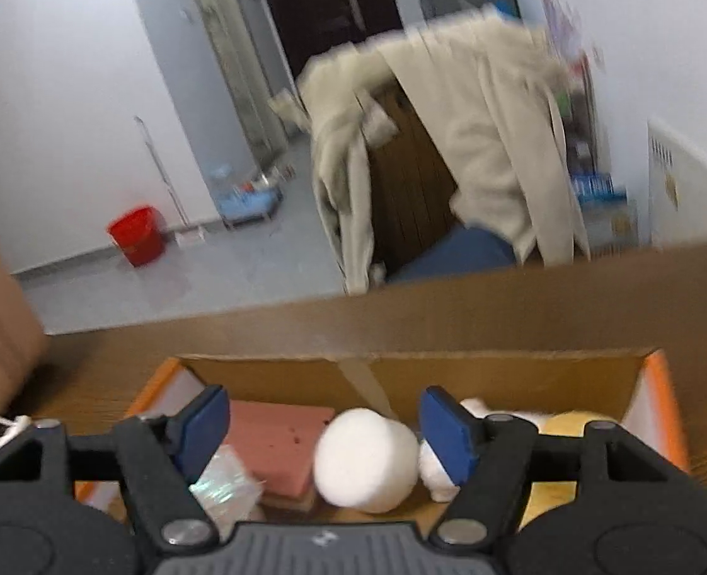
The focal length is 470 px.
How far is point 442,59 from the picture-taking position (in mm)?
797

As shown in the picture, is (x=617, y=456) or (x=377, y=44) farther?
(x=377, y=44)

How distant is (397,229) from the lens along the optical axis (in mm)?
952

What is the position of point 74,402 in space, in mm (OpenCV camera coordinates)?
(-308, 129, 444)

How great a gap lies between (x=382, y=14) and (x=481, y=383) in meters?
4.39

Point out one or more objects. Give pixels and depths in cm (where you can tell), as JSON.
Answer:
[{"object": "white soft cylinder", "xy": [365, 460], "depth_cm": 24.7}, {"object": "white-and-yellow plush toy", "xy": [571, 425]}, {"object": "orange-edged cardboard box", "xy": [661, 396], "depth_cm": 19.6}, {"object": "pink sponge block", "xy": [274, 439], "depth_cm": 29.7}]

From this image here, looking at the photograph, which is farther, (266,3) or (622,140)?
(266,3)

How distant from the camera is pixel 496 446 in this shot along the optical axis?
85mm

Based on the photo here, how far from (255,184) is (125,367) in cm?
268.6

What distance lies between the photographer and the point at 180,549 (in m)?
0.05

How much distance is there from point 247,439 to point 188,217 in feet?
8.88

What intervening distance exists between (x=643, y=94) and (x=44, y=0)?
3054 mm

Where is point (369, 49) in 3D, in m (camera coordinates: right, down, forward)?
(0.036, -0.468, 0.840)

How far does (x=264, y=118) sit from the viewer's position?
145.63 inches

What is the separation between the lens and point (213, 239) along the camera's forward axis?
2.70m

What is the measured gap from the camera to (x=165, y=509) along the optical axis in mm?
59

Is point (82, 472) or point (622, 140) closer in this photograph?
point (82, 472)

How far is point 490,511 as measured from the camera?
62 mm
